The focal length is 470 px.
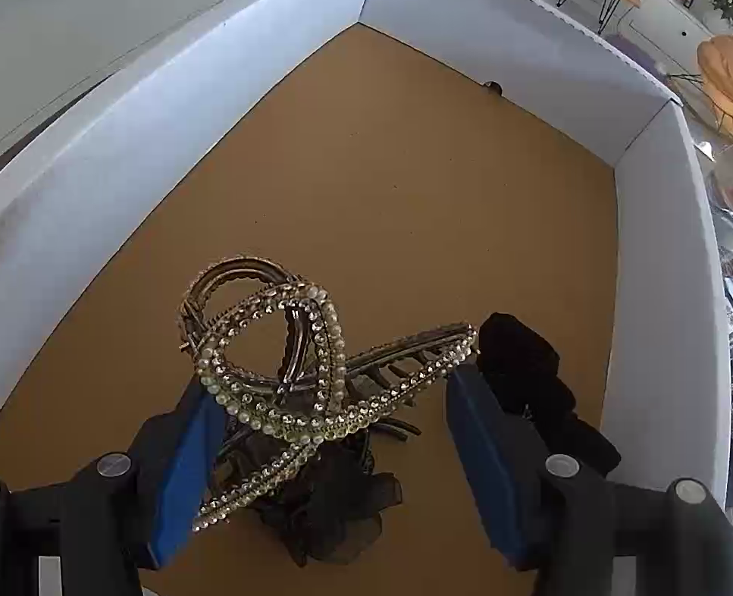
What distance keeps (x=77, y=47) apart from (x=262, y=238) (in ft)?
4.359

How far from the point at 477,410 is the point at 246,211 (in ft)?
0.576

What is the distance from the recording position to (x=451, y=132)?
0.316m

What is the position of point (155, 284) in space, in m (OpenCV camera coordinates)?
(-0.096, -0.005, 0.196)

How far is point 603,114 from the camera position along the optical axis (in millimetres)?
345

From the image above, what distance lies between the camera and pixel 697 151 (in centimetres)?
49.4

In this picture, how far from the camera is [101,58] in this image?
1040 millimetres

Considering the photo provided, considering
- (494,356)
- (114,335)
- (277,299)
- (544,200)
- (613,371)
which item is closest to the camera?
(277,299)

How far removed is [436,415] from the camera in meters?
0.217

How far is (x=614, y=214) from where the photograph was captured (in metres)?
0.342

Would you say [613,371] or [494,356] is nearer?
[494,356]

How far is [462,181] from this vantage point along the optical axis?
0.971 ft

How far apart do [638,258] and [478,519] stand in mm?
212

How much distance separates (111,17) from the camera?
1123mm

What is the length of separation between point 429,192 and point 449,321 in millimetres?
87

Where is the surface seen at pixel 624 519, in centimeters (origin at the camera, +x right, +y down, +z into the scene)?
(4.5, 3.9, 6.6)

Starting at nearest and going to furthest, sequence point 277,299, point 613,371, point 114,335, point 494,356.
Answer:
point 277,299
point 114,335
point 494,356
point 613,371

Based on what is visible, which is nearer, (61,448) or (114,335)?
(61,448)

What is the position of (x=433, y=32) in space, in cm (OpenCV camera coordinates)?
(6.0, -22.1, 34.2)

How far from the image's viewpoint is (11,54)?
0.947 metres

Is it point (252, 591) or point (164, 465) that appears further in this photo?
point (252, 591)

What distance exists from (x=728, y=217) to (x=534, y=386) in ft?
1.497

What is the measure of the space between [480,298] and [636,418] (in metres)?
0.114
